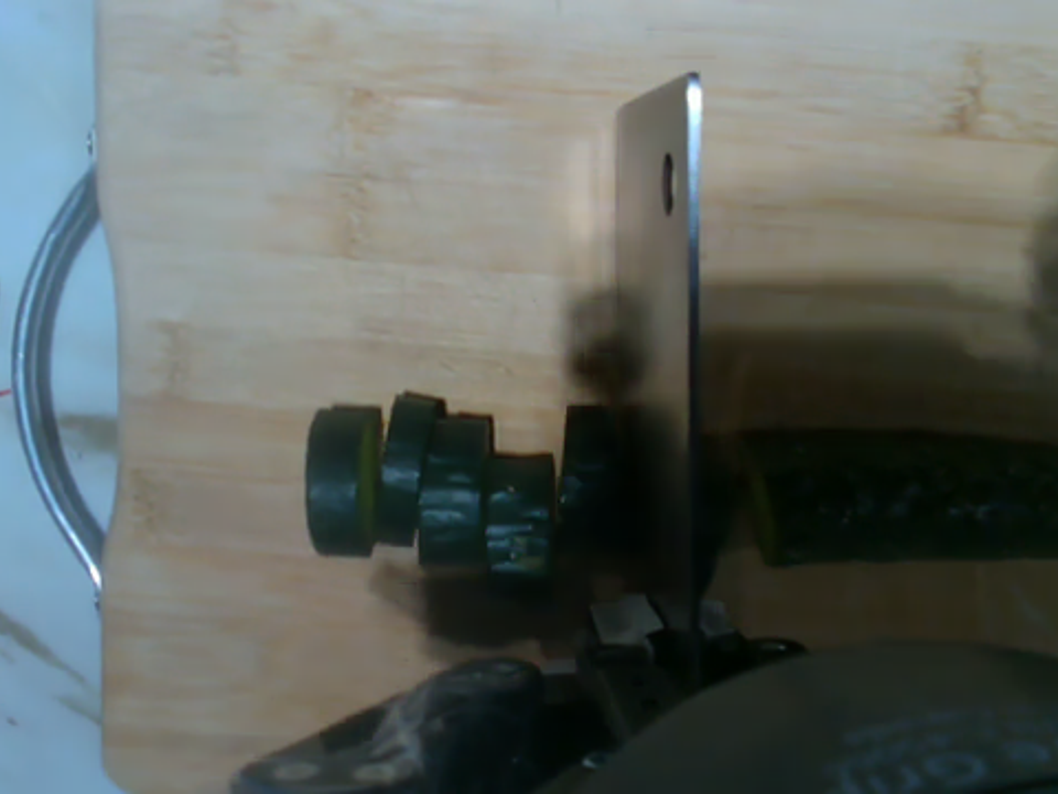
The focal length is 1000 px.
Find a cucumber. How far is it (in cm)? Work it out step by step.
Position in the image: (340, 464)
Endpoints: (342, 406), (342, 554)
Apparent size = 554 − 406 = 148 px
True size ≈ 3.5 cm
Depth = focal length × true size ÷ apparent size = 1000 × 3.5 ÷ 148 = 23.6 cm
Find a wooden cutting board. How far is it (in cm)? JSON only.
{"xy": [360, 142], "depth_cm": 23.9}
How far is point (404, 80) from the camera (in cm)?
23.6
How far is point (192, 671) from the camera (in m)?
0.27
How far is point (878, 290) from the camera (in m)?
0.24
